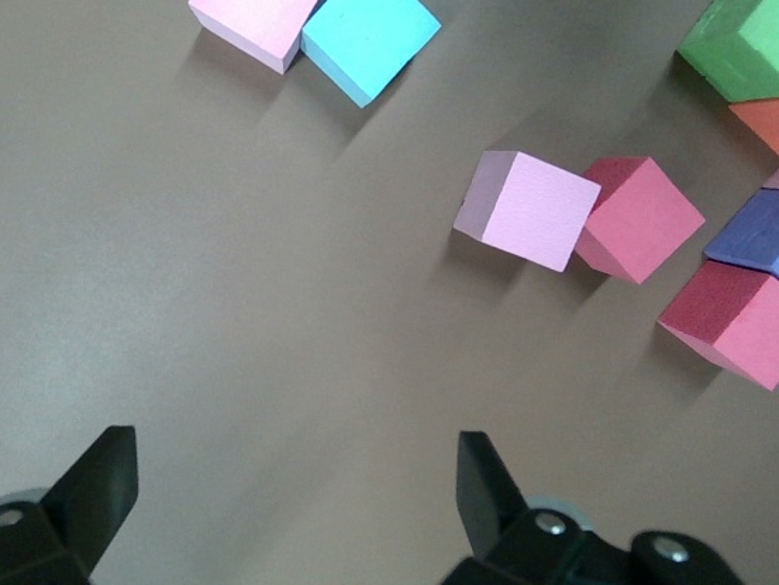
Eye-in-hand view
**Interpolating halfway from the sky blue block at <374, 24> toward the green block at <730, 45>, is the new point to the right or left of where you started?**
right

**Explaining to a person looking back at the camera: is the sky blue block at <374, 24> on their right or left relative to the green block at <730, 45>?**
right

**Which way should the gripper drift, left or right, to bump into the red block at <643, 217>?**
right

